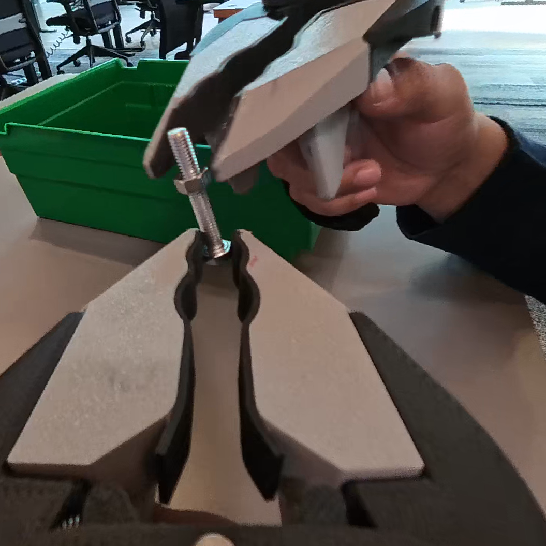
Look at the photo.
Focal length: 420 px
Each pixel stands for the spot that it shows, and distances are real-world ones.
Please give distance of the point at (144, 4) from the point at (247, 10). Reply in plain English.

The actual distance between the point at (144, 4) and the point at (247, 10) is close to 4.91 m.

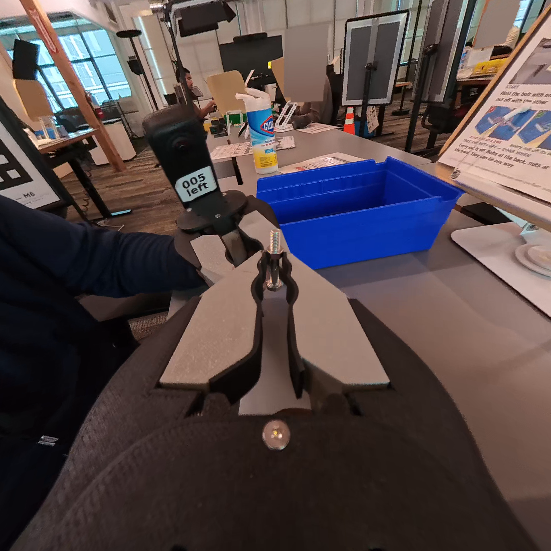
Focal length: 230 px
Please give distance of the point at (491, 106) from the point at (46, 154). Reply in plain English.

The actual distance between the point at (491, 106) and the point at (46, 154) is close to 2.56 m.

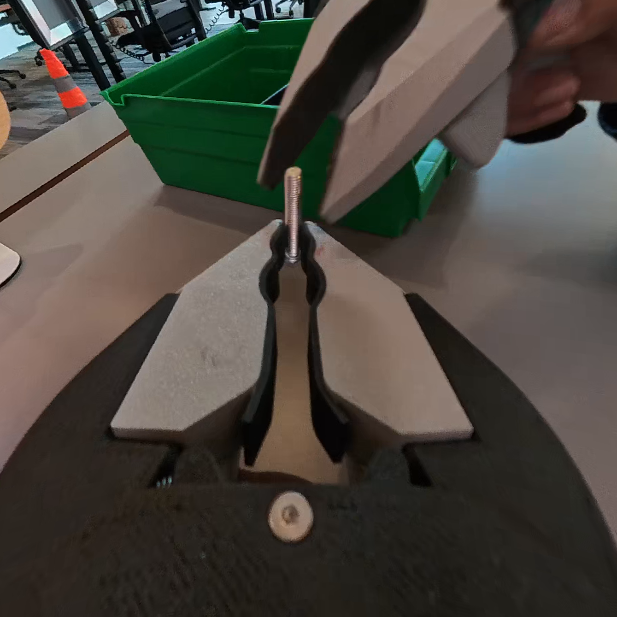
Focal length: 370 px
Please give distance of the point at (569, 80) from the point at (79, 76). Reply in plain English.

The actual distance between the point at (569, 80) and the point at (79, 76) is close to 5.01 m.

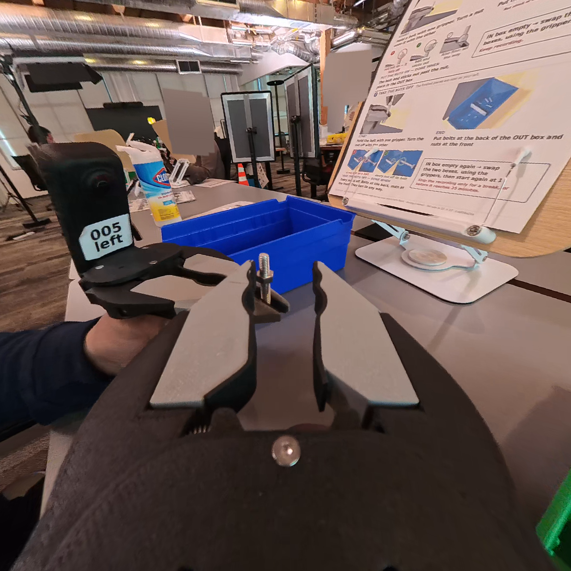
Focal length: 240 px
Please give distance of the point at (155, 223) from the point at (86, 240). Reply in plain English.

The actual distance between the point at (155, 223) and the point at (86, 240) is close to 0.68 m.

